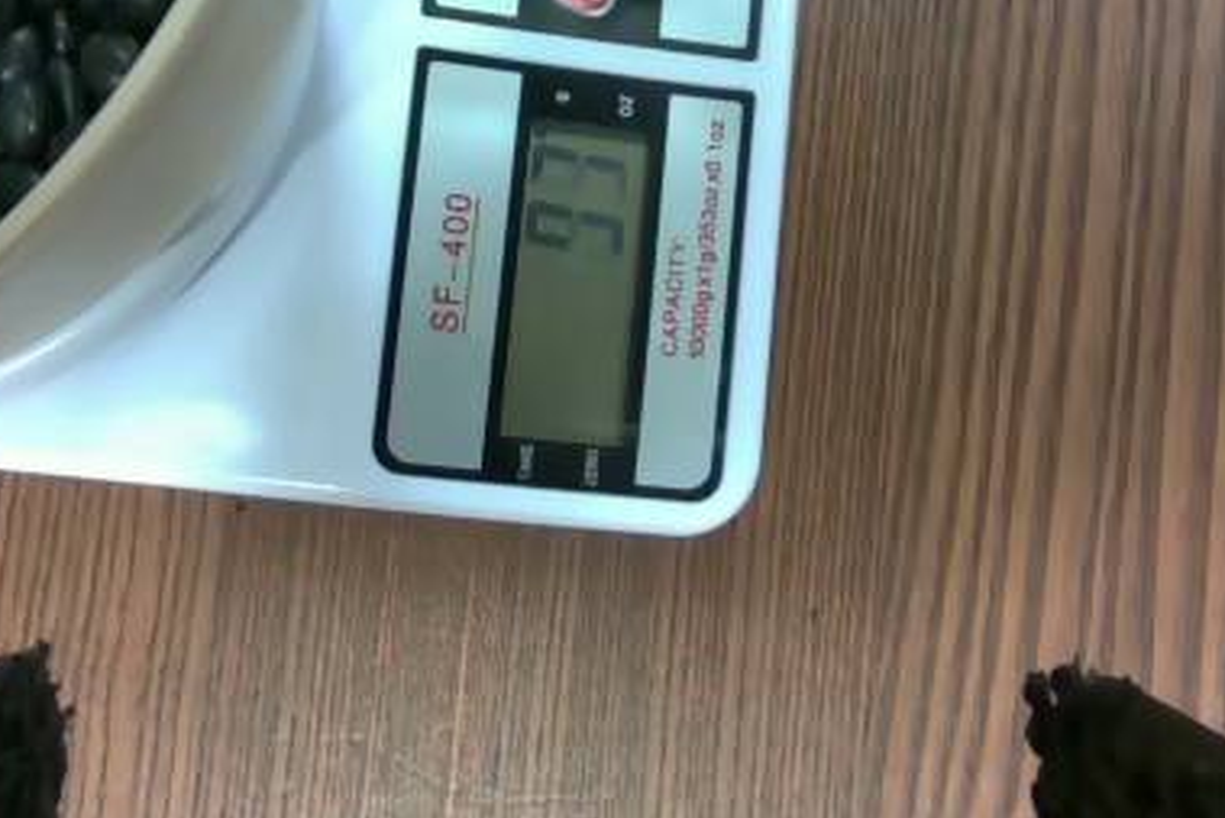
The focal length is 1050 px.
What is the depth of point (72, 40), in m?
0.138
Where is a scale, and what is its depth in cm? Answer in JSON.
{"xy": [263, 425], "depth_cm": 16.2}
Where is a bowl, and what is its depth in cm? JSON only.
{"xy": [156, 121], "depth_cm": 9.0}
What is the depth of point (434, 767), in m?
0.180
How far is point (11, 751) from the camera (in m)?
0.087
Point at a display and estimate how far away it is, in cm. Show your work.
Position in the image: (580, 266)
Edges: (562, 442), (590, 123)
Apparent size = √((590 − 562)² + (442 − 123)²) = 320 px
Physical size ≈ 5.1 cm
Distance from the camera = focal length × physical size ÷ apparent size = 1050 × 5.1 ÷ 320 = 16.7 cm
